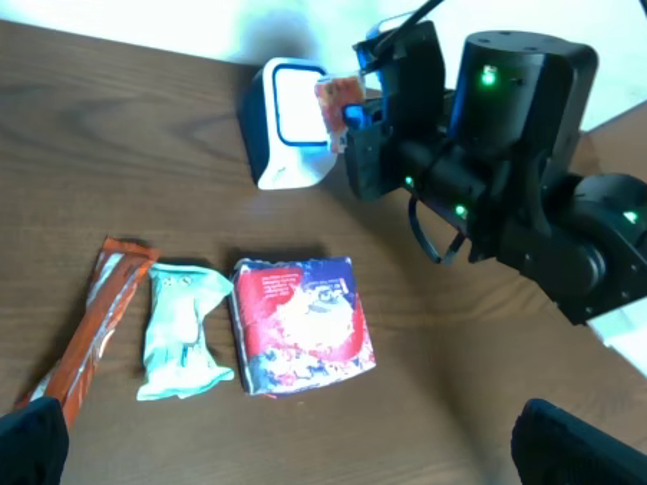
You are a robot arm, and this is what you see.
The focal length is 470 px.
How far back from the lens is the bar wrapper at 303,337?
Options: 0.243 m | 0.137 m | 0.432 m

0.432 m

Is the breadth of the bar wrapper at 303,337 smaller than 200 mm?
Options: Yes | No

Yes

